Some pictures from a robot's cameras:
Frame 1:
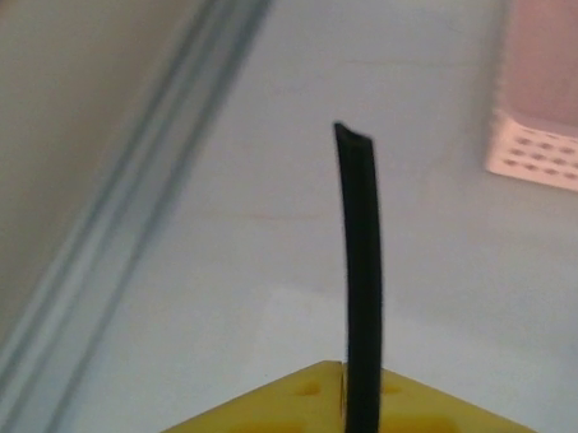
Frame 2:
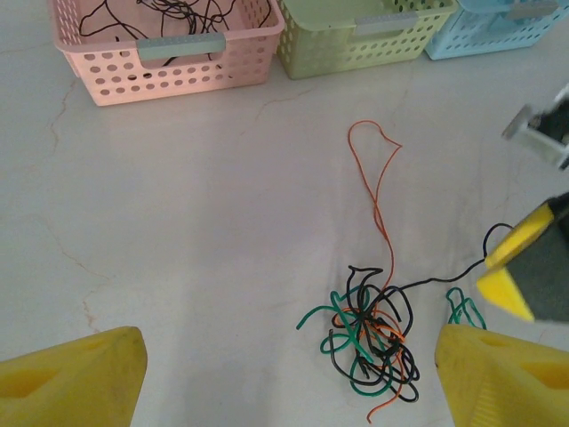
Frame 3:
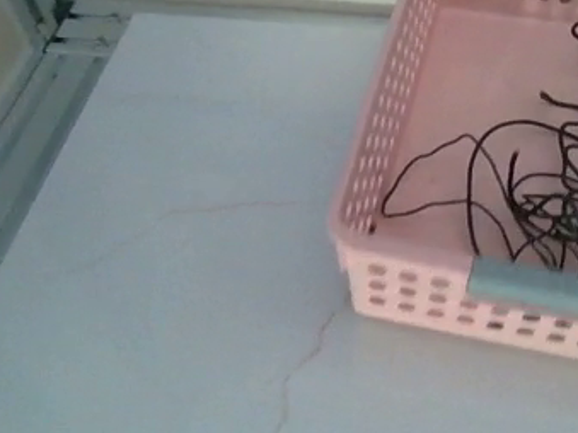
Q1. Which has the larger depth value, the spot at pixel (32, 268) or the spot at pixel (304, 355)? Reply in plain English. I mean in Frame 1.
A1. Of the spot at pixel (32, 268) and the spot at pixel (304, 355), the one farther from the camera is the spot at pixel (32, 268).

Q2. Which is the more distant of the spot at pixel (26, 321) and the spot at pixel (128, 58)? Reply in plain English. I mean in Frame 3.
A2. Of the spot at pixel (26, 321) and the spot at pixel (128, 58), the one with the larger depth is the spot at pixel (128, 58).

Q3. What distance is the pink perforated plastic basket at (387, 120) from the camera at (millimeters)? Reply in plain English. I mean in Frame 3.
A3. The pink perforated plastic basket at (387, 120) sits 369 millimeters from the camera.

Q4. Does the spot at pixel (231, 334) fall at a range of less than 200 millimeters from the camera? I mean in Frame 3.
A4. No

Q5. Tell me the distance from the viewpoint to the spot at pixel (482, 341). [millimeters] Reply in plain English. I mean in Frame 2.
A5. The spot at pixel (482, 341) has a depth from the camera of 78 millimeters.

